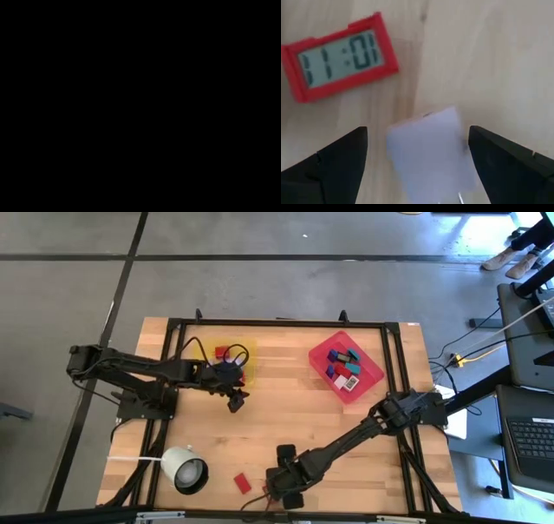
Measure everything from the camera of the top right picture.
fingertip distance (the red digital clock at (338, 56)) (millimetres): 65
